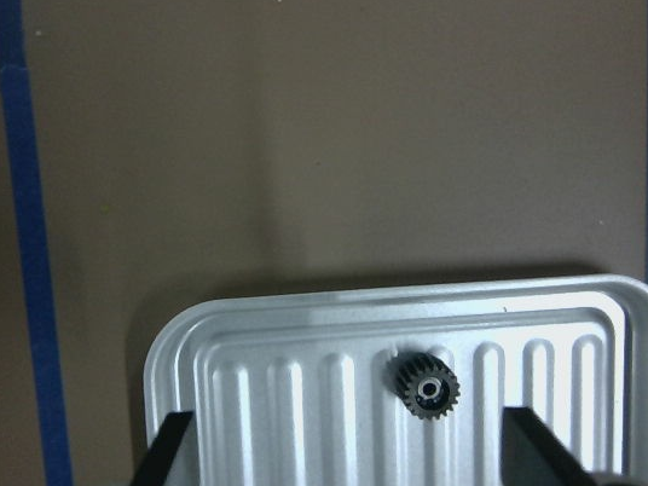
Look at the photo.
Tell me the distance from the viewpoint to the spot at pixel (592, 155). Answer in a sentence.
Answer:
Along the camera's viewing axis, the spot at pixel (592, 155) is 22.1 centimeters out.
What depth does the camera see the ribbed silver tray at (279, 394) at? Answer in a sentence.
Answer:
The ribbed silver tray at (279, 394) lies at roughly 21.6 centimeters from the camera.
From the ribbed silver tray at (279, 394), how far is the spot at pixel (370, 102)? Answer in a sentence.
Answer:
The ribbed silver tray at (279, 394) and the spot at pixel (370, 102) sit about 11.6 centimeters from each other.
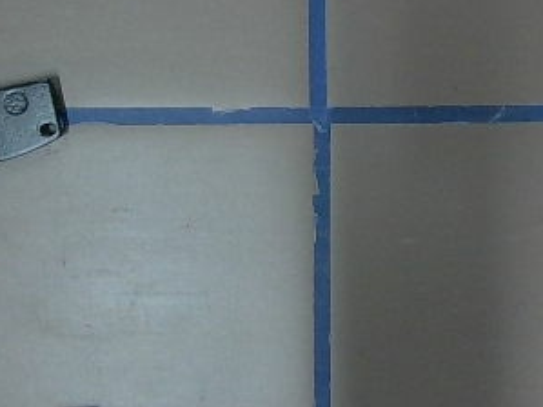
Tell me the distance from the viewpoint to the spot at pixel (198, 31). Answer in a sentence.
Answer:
Along the camera's viewing axis, the spot at pixel (198, 31) is 48.5 centimeters out.
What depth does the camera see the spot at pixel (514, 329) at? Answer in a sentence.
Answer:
The spot at pixel (514, 329) lies at roughly 50.2 centimeters from the camera.
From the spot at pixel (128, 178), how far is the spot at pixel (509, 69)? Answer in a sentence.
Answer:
The spot at pixel (128, 178) and the spot at pixel (509, 69) sit about 23.2 centimeters from each other.
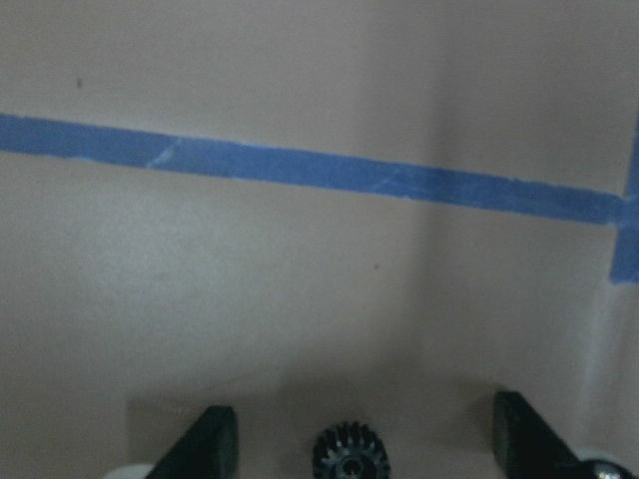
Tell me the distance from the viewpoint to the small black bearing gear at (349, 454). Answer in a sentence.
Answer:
Along the camera's viewing axis, the small black bearing gear at (349, 454) is 13.3 centimeters out.
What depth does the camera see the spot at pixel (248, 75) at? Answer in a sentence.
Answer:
The spot at pixel (248, 75) lies at roughly 12.8 centimeters from the camera.
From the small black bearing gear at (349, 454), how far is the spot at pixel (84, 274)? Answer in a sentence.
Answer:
The small black bearing gear at (349, 454) and the spot at pixel (84, 274) sit about 9.1 centimeters from each other.
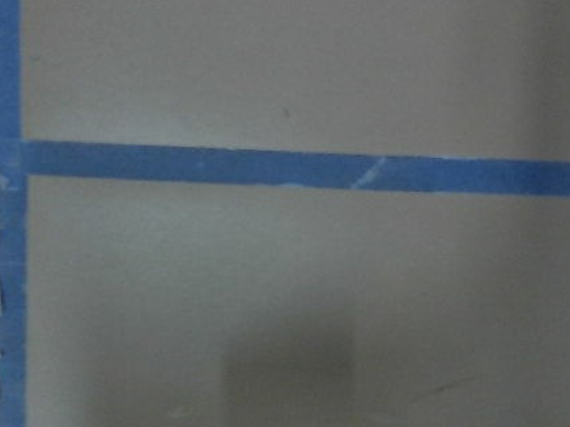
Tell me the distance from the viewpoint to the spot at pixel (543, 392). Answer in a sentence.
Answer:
Along the camera's viewing axis, the spot at pixel (543, 392) is 18.0 centimeters out.
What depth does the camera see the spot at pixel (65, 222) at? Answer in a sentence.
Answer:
The spot at pixel (65, 222) lies at roughly 18.7 centimeters from the camera.
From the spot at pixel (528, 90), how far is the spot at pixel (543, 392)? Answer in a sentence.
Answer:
The spot at pixel (528, 90) and the spot at pixel (543, 392) sit about 8.8 centimeters from each other.
